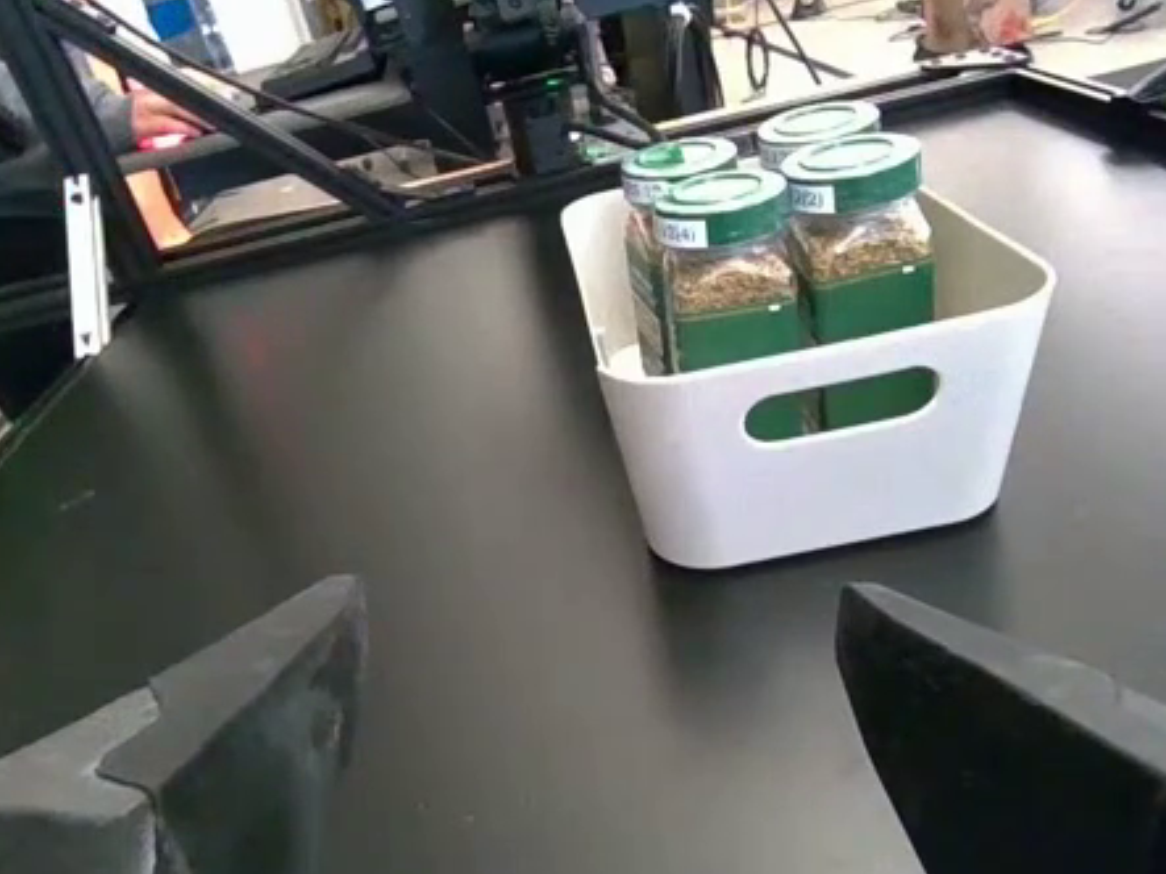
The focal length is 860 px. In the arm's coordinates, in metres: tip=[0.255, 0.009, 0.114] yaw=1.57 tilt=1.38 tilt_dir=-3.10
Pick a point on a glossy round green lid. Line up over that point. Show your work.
Glossy round green lid: pixel (851, 172)
Going straight down, the gripper lands: below the image
Error right in the image ≈ 0.093 m
Error up in the image ≈ 0.199 m
Image right, in the arm's axes = (cos(yaw), sin(yaw)) = (cos(1.57), sin(1.57)) = (0.001, 1.000)
Image up, in the arm's axes = (-sin(yaw), cos(yaw)) = (-1.000, 0.001)
Move = error right · image right + error up · image up = 0.093 · (0.001, 1.000) + 0.199 · (-1.000, 0.001) = (-0.199, 0.093) m
Target = tip + move = (0.255, 0.009) + (-0.199, 0.093) = (0.056, 0.102) m
Length of the move = √((-0.199)² + 0.093²) = 0.220 m
Lined up already (within 0.02 m)? 0.220 ≥ 0.02, so no
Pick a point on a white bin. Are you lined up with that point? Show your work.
White bin: pixel (746, 501)
Going straight down, the gripper lands: below the image
Error right in the image ≈ 0.043 m
Error up in the image ≈ 0.150 m
Image right, in the arm's axes = (cos(yaw), sin(yaw)) = (cos(1.57), sin(1.57)) = (0.001, 1.000)
Image up, in the arm's axes = (-sin(yaw), cos(yaw)) = (-1.000, 0.001)
Move = error right · image right + error up · image up = 0.043 · (0.001, 1.000) + 0.150 · (-1.000, 0.001) = (-0.150, 0.043) m
Target = tip + move = (0.255, 0.009) + (-0.150, 0.043) = (0.105, 0.052) m
Length of the move = √((-0.150)² + 0.043²) = 0.156 m
Lined up (within 0.02 m)? 0.156 ≥ 0.02, so no
